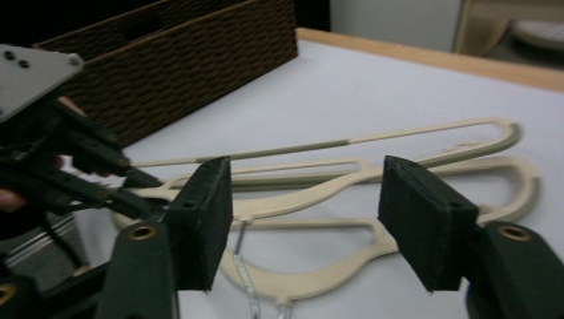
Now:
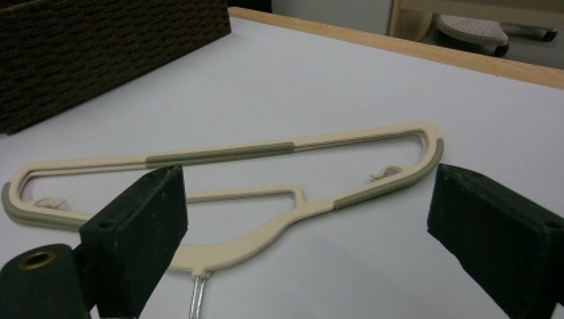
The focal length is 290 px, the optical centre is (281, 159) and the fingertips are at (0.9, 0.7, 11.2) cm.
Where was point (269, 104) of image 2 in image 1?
[341, 131]
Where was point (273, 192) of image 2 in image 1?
[350, 224]
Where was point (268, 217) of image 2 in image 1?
[348, 249]
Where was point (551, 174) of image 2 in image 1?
out of view
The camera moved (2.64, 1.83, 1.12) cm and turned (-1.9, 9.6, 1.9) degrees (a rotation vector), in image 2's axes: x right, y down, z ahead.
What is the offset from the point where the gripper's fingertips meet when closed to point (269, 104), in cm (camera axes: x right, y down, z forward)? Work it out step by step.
Match in image 1: (341, 131)
Lens distortion: small
With the camera's turn undone = (341, 131) rotated by (1.9, -9.6, -1.9) degrees = (291, 121)
Shift in x = 291 - 269 = 22 px
Pixels from centre = 291 - 281 = 10 px
Depth = (focal length · move right - pixels from centre · move ahead) / shift = (290 · 2.64 - 10 · 1.12) / 22 = (765.6 - 11.2) / 22 = 754.4 / 22 = 34.3 cm
Right of the camera = (x - centre x) · depth / focal length = (269 - 281) · 34.3 / 290 = -1.4 cm
Down from the camera = (y - centre y) · depth / focal length = (104 - 159) · 34.3 / 290 = -6.5 cm
From the fingertips = (right, down, depth) - fingertips = (-1.4, -6.5, 34.3) - (0.9, 0.7, 11.2) = (-2.3, -7.2, 23.1) cm
If I closed now, would that point be between the fingertips? no
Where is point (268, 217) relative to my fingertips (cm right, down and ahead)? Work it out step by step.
Match in image 1: (348, 249)
Lens distortion: small
With the camera's turn undone = (348, 249) rotated by (1.9, -9.6, -1.9) degrees = (301, 235)
Shift in x = 301 - 268 = 33 px
Pixels from centre = 301 - 281 = 20 px
Depth = (focal length · move right - pixels from centre · move ahead) / shift = (290 · 2.64 - 20 · 1.12) / 33 = (765.6 - 22.4) / 33 = 743.2 / 33 = 22.5 cm
Right of the camera = (x - centre x) · depth / focal length = (268 - 281) · 22.5 / 290 = -1.0 cm
Down from the camera = (y - centre y) · depth / focal length = (217 - 159) · 22.5 / 290 = 4.5 cm
From the fingertips = (right, down, depth) - fingertips = (-1.0, 4.5, 22.5) - (0.9, 0.7, 11.2) = (-1.9, 3.8, 11.3) cm
If I closed now, would that point be between the fingertips? no
